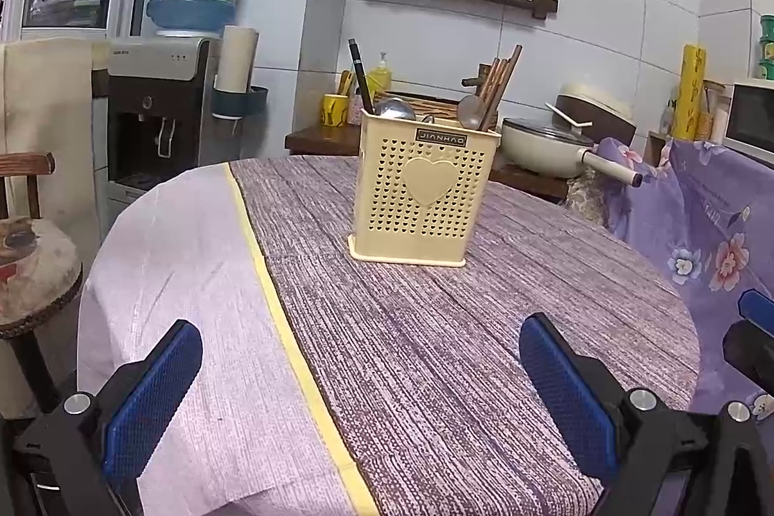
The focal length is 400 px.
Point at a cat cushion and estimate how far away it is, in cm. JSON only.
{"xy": [28, 272], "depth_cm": 42.6}
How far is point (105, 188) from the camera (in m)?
0.99
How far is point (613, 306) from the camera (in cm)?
37.9
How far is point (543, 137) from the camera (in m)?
0.95
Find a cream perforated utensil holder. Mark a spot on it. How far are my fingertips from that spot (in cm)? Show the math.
Where the fingertips would meet: at (359, 309), depth ≈ 13.1 cm
Cream perforated utensil holder: at (421, 185), depth ≈ 39.8 cm
Forward = object depth - fingertip depth = 39.8 - 13.1 = 26.7 cm
Right of the fingertips ≈ 6.3 cm
Down from the fingertips ≈ -5.6 cm
Straight-line distance = √(forward² + right² + down²) = √(26.7² + 6.3² + (-5.6)²) = 28.0 cm
